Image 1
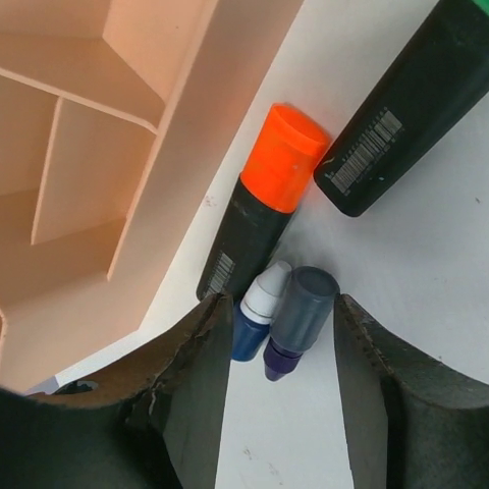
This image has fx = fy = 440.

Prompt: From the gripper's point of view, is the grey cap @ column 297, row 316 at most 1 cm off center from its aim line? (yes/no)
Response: No.

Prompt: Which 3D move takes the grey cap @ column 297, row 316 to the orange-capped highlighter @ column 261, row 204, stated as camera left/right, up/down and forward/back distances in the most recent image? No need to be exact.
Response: Left: 1 cm, up: 4 cm, back: 0 cm.

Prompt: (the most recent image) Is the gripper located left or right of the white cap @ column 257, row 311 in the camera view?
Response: Right.

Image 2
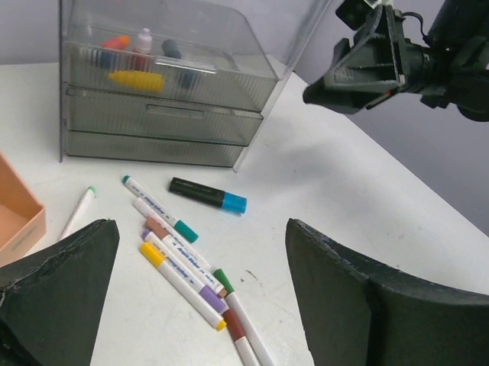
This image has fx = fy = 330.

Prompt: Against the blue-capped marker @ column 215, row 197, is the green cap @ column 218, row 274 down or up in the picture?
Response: Down.

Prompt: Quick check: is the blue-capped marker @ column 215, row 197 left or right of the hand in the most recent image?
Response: Right.

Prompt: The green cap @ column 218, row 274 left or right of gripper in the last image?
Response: Right.

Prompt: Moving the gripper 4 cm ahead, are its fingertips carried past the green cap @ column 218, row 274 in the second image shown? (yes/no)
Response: No.

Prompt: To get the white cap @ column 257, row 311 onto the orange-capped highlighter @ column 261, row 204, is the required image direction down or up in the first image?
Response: Up.

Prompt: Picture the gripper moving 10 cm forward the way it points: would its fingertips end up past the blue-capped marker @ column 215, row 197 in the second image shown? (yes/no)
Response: No.

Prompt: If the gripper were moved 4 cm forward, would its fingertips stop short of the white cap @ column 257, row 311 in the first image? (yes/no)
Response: No.

